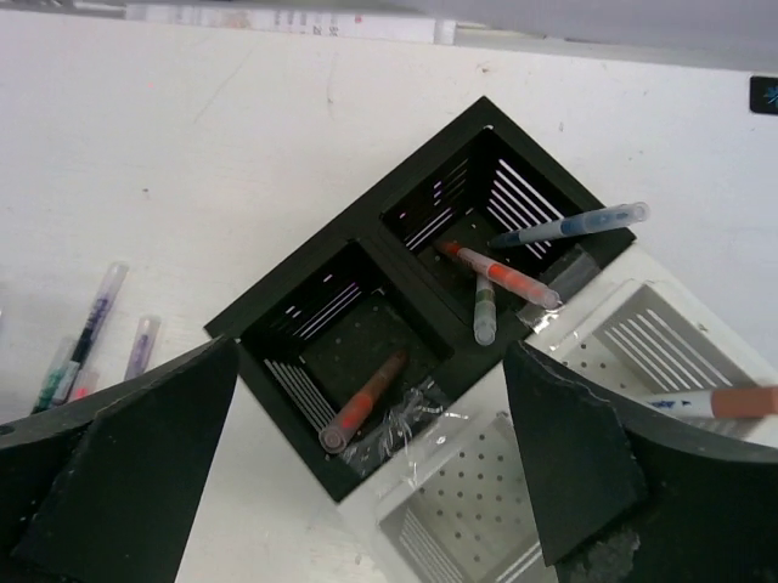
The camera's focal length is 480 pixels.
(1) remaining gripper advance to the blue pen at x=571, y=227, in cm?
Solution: 8.9 cm
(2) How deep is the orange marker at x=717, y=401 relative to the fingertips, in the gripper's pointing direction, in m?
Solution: 0.019 m
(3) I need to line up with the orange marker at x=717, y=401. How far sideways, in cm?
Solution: Right 15.6 cm
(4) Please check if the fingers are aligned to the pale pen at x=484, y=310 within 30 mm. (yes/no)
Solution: No
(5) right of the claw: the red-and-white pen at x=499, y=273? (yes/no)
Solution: Yes
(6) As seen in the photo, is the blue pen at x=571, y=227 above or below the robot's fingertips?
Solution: Above
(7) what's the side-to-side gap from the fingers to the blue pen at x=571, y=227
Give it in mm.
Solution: Right 93 mm
